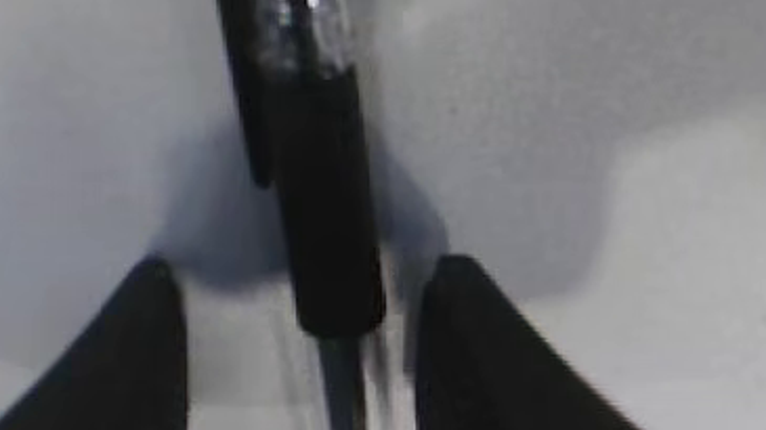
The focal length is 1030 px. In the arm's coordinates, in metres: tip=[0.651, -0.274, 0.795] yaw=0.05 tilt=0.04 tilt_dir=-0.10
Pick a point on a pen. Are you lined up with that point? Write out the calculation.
Pen: at (307, 95)
Where the gripper would land: (296, 289)
Error right in the image ~ 0.000 m
Error up in the image ~ 0.029 m
Image right, in the arm's axes = (cos(yaw), sin(yaw)) = (cos(0.05), sin(0.05)) = (0.999, 0.050)
Image up, in the arm's axes = (-sin(yaw), cos(yaw)) = (-0.050, 0.999)
Move = error right * image right + error up * image up = 0.000 * (0.999, 0.050) + 0.029 * (-0.050, 0.999) = (-0.001, 0.029) m
Goal = tip + move = (0.651, -0.274) + (-0.001, 0.029) = (0.650, -0.245) m
Length of the move = sqrt((-0.001)**2 + 0.029**2) = 0.029 m
Lined up (within 0.02 m)? 0.029 >= 0.02, so no
